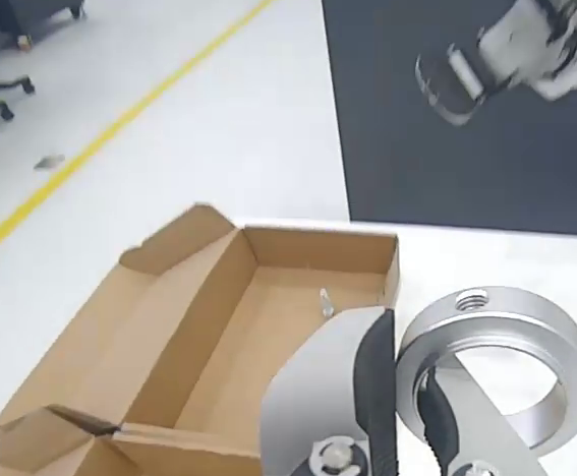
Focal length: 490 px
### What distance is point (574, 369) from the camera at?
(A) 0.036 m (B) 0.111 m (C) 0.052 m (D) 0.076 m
B

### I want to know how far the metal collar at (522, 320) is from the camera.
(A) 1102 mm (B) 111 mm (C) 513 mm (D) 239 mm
B

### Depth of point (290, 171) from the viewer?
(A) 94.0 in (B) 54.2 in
A

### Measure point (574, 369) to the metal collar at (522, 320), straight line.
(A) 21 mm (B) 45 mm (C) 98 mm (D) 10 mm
A

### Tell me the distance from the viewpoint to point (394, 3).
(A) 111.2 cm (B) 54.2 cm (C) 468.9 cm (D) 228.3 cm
A

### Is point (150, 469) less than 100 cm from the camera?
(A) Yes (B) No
A

